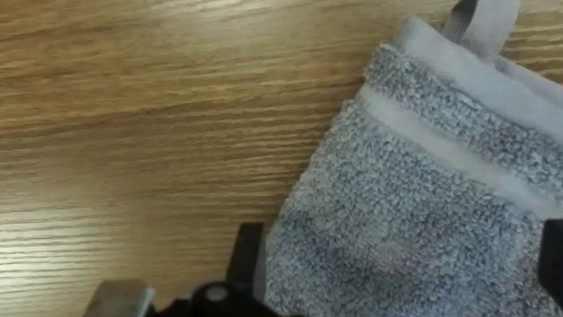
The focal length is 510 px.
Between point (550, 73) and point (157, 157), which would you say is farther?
point (157, 157)

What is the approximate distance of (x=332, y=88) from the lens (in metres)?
0.232

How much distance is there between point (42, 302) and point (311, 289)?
15.7 centimetres

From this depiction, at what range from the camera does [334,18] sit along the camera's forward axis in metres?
0.226

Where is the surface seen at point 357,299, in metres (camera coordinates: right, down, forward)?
(0.035, 0.065, 0.229)

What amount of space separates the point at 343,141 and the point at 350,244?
47 millimetres

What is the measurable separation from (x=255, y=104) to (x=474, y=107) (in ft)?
0.322

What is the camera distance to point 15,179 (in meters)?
0.281

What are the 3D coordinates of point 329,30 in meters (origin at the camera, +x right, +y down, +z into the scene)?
(0.021, -0.056, 0.227)

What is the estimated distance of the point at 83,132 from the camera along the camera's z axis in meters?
0.267

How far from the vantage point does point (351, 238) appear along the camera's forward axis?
0.756 feet

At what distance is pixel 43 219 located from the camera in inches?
11.05

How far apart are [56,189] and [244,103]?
0.372ft

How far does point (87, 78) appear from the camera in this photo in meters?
0.262

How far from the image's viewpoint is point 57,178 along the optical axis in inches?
10.82

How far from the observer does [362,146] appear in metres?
0.225

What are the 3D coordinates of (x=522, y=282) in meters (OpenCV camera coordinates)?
(0.104, 0.053, 0.210)

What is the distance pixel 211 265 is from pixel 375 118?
11.3 cm

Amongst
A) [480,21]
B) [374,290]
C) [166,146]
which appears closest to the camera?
[480,21]

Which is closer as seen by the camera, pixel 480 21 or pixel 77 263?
pixel 480 21

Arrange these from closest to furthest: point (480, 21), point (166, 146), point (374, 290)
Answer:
1. point (480, 21)
2. point (374, 290)
3. point (166, 146)

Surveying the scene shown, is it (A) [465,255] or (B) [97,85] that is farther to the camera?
(B) [97,85]
